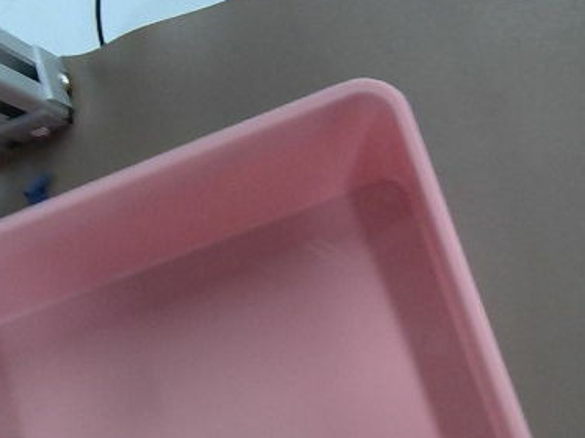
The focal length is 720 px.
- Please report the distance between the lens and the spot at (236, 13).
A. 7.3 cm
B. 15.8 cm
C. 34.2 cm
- C
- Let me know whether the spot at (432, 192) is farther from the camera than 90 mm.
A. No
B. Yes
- B
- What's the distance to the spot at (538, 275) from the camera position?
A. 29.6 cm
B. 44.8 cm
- A
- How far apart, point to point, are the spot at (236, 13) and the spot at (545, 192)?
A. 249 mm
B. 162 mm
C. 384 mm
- B
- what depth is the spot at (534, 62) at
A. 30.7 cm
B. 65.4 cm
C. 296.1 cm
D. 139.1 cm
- A
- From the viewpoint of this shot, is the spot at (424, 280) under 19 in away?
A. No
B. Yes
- B
